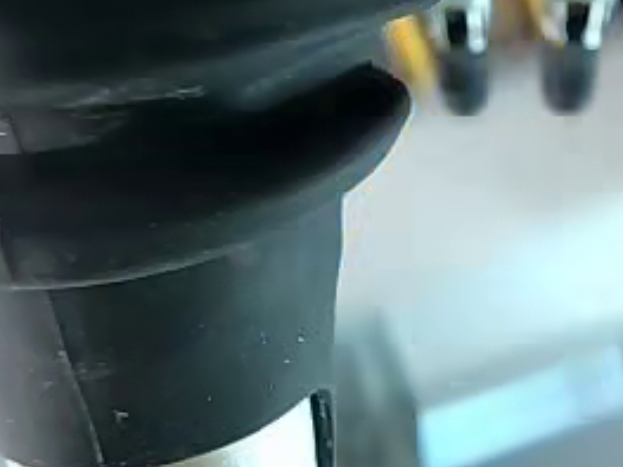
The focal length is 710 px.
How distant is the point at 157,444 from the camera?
82 millimetres

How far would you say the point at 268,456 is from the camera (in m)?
0.087

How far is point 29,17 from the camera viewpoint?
0.174 ft

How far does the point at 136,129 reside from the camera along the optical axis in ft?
0.210

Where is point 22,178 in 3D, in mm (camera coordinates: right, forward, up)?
(-23, 64, 5)

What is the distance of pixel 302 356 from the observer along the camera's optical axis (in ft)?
0.277

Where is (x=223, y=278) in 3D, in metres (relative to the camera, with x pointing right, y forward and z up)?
(-0.008, 0.073, -0.004)

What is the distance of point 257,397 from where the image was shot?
0.083 meters

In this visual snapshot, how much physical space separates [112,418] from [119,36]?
4.1 centimetres

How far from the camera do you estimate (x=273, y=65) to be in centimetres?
6.3

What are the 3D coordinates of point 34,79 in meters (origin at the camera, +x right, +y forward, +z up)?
(-0.019, 0.055, 0.011)

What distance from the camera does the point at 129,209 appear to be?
2.49 inches

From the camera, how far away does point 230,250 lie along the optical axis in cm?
7.1
